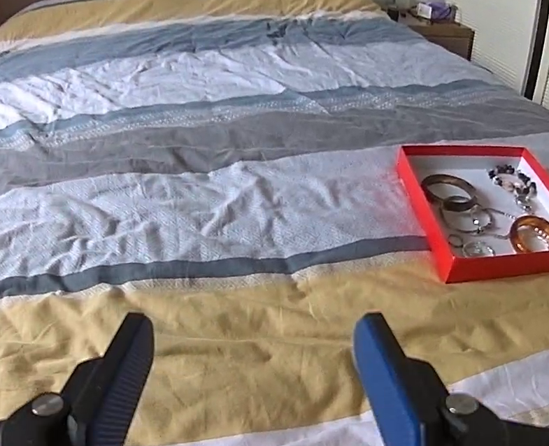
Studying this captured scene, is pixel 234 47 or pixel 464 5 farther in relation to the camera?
pixel 464 5

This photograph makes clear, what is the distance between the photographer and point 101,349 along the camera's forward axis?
34.1cm

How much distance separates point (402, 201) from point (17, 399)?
466mm

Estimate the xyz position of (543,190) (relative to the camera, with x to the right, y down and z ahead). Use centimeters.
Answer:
(37.2, -4.1, 50.9)

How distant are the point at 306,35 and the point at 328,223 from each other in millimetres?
877

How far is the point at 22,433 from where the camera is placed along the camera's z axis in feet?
0.209

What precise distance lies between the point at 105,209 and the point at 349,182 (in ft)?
1.012

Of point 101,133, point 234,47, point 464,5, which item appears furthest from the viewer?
point 464,5

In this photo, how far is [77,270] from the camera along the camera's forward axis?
415 millimetres

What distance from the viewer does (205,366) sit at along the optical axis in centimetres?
33.2

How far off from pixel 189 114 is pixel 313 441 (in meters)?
0.583

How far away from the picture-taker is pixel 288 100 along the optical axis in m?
0.762

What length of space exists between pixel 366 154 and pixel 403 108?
0.669 ft

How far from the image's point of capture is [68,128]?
0.691 m

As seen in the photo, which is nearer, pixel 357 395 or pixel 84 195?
pixel 357 395

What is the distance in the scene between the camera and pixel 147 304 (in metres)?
0.385

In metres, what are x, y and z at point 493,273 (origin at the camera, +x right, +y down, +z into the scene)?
(0.229, 0.054, 0.407)

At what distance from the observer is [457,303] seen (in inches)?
15.08

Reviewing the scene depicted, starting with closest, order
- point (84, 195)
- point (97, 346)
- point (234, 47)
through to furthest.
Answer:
point (97, 346) < point (84, 195) < point (234, 47)

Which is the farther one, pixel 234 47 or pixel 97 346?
pixel 234 47

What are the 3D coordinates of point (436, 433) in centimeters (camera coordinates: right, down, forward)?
(3.2, 4.1, 7.3)

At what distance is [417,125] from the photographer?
0.662m

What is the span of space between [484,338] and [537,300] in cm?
9.0
